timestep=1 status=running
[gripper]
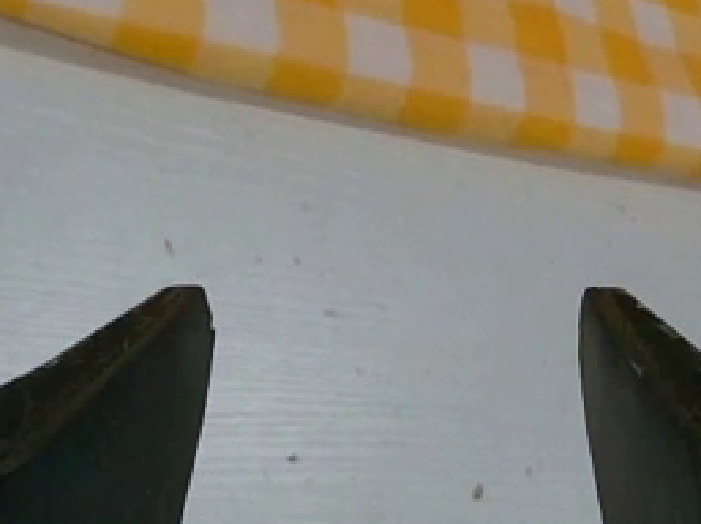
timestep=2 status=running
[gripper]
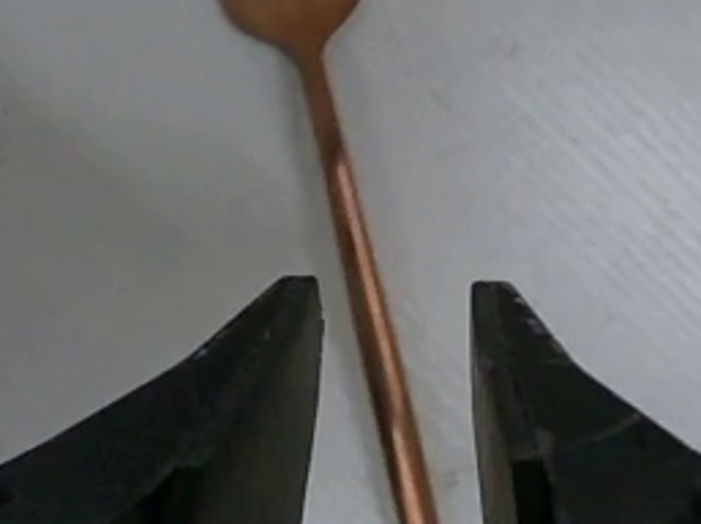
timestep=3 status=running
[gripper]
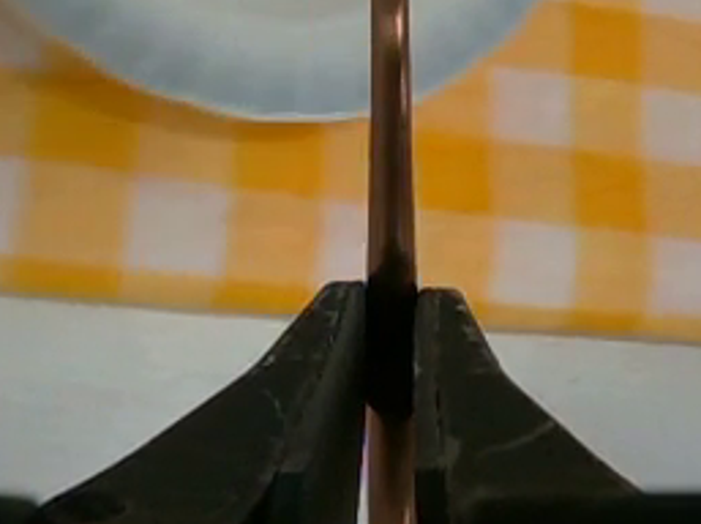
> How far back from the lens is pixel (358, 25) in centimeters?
28.3cm
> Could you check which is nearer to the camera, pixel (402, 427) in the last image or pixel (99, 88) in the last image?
pixel (402, 427) in the last image
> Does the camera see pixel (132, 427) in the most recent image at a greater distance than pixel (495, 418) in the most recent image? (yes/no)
yes
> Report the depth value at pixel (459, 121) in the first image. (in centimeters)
38.6cm
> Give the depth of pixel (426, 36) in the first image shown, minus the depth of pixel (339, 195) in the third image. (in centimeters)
8.6cm
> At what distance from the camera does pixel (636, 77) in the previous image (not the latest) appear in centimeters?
19.9cm
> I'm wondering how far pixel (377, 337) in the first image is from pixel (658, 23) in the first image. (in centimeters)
21.4cm
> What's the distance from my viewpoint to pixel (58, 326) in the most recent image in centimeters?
29.2cm
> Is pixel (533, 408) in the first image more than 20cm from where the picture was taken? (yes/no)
yes
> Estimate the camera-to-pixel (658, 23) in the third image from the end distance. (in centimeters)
46.6cm
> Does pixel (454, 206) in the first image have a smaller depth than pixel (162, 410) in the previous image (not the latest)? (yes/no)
no
